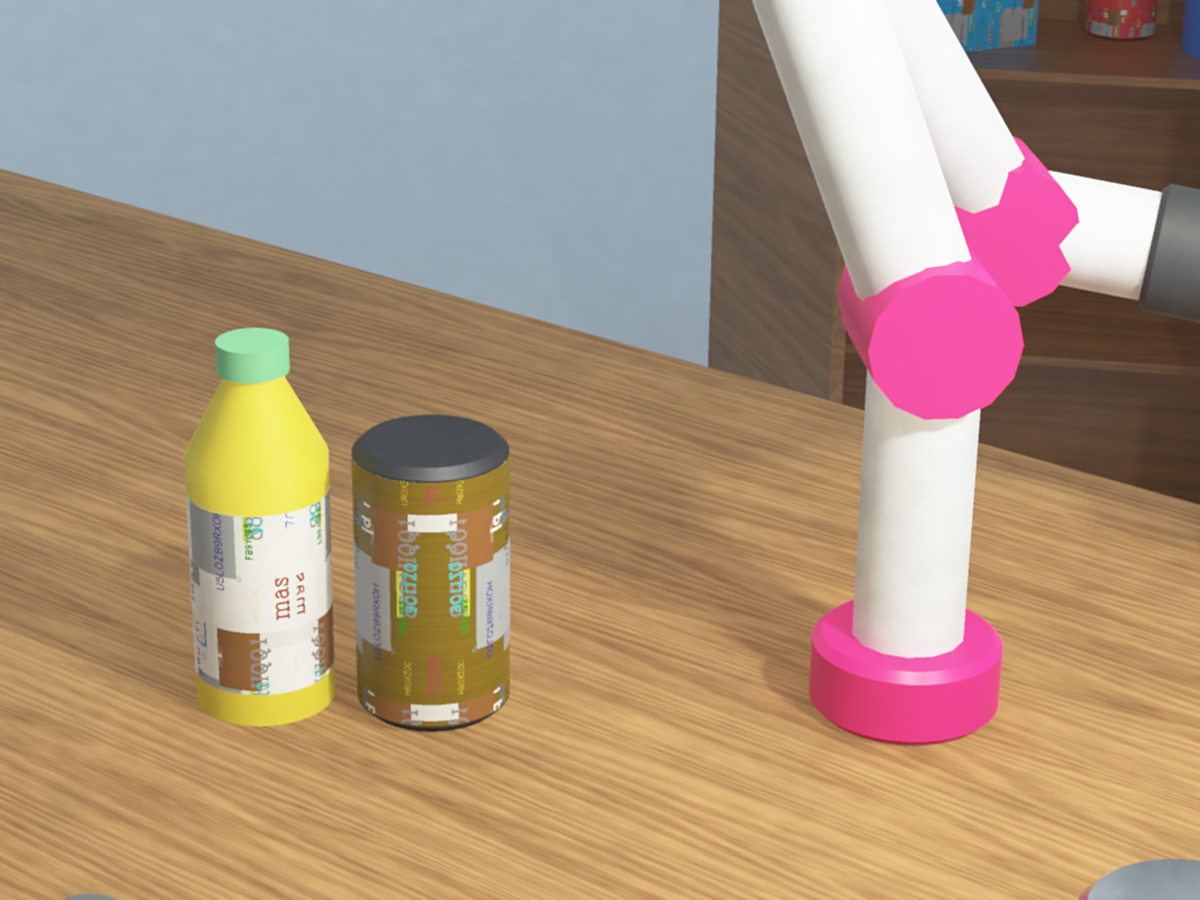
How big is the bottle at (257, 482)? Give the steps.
True span ≈ 17.0 cm
Opposite edges: (250, 328), (268, 725)
Apparent span = √((268 - 250)² + (725 - 328)²) = 397 px
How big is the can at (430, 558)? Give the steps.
True span ≈ 13.4 cm
Opposite edges: (430, 415), (430, 731)
Apparent span = 731 - 415 = 316 px
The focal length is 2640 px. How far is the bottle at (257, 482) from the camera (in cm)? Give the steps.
Distance = focal length × true span / apparent span = 2640 × 17.0 / 397 = 113.0 cm
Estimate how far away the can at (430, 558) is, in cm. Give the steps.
Distance = focal length × true span / apparent span = 2640 × 13.4 / 316 = 111.9 cm
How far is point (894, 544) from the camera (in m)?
1.098
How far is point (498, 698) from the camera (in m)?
1.130
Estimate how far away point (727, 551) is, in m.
1.293
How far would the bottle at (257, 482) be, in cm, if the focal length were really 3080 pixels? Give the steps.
Distance = focal length × true span / apparent span = 3080 × 17.0 / 397 = 131.9 cm
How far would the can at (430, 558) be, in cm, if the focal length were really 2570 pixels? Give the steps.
Distance = focal length × true span / apparent span = 2570 × 13.4 / 316 = 109.0 cm
